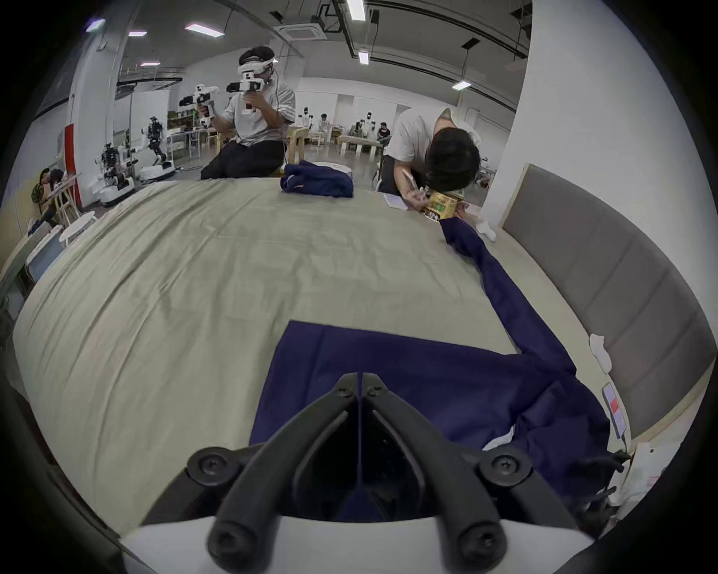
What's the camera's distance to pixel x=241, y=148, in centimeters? Somewhere near 88.4 centimeters.
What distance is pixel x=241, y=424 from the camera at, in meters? It's roughly 0.170 meters from the lens.
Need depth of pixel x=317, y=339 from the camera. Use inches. I'd estimate 9.8 inches.
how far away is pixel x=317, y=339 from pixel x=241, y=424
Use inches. It comes to 5.3 inches.
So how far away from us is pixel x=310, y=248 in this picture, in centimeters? Around 42.8 centimeters.
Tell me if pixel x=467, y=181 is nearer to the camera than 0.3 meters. no
